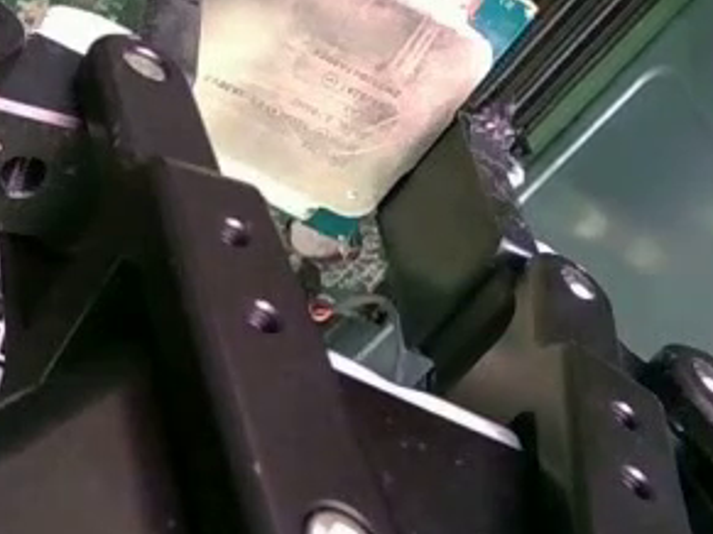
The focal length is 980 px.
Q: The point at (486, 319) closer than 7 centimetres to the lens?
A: No
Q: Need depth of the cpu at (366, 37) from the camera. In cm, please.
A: About 13.8 centimetres
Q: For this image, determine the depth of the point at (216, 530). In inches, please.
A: About 2.6 inches
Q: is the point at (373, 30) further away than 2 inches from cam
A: Yes
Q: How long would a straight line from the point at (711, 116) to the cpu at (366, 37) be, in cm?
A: About 14.1 centimetres
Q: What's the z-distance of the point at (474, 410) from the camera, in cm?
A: About 11.6 centimetres
